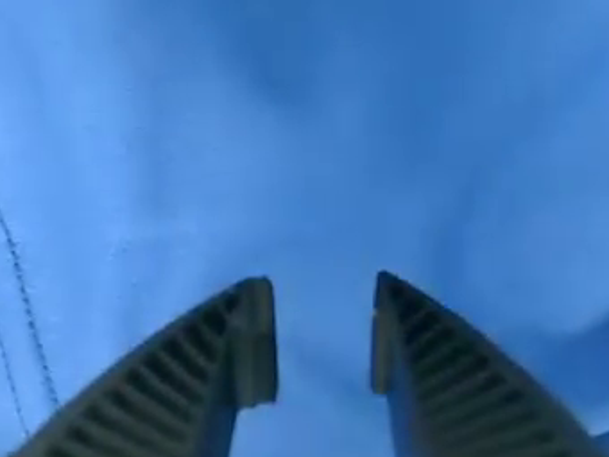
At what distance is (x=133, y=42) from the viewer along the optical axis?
0.153m

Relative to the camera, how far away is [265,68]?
0.504 ft

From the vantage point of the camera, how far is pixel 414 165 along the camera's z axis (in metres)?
0.160

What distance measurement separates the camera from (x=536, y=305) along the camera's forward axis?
0.561 feet

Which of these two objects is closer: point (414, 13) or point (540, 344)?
point (414, 13)

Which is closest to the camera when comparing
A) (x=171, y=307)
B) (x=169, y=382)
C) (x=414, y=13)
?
(x=169, y=382)

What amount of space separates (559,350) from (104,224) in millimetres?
99

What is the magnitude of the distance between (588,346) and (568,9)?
0.072m

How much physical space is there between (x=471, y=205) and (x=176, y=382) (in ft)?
0.262

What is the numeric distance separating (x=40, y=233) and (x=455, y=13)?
0.094 meters

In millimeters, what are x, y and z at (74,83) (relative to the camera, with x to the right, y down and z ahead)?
(-44, -28, 156)

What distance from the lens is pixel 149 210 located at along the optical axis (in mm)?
166

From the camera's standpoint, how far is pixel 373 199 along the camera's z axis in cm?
16.3

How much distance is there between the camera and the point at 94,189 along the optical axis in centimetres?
16.4

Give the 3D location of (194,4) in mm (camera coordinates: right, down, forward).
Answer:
(-21, -42, 149)

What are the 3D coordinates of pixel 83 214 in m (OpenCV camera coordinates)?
(-0.045, -0.003, 0.166)

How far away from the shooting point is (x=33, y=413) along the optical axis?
0.604ft

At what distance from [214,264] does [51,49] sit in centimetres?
5.3

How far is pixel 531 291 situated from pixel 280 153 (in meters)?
0.060

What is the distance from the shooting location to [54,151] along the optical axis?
6.35 inches

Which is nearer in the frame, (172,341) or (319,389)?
(172,341)

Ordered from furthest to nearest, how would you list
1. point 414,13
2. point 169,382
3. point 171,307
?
point 171,307, point 414,13, point 169,382
